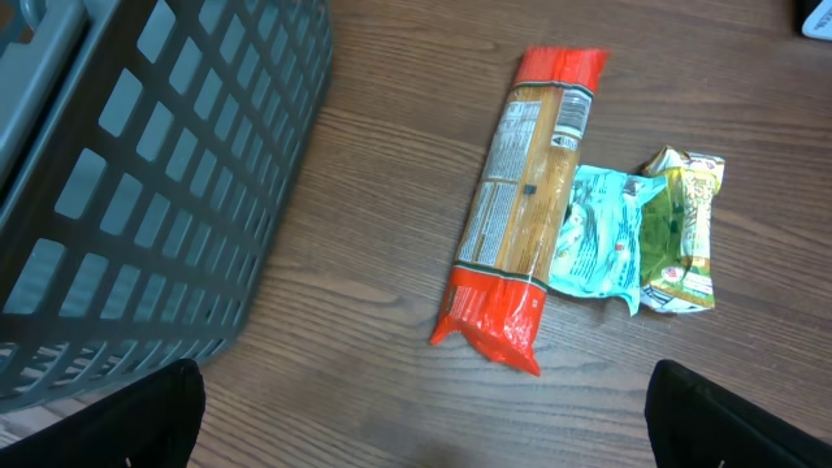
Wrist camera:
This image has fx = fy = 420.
Question: If the wrist camera were remounted upside down, on which side of the long orange-red package would the gripper show up in its photos, left or right?
Answer: Right

Question: To grab the long orange-red package from the side while staying clear of the green packet near (677, 285), approach from its left or right side, camera's view?
Answer: Left

Question: To move the green packet near (677, 285) off the picture by the shortest route, should it be slid right or left?
Answer: Right

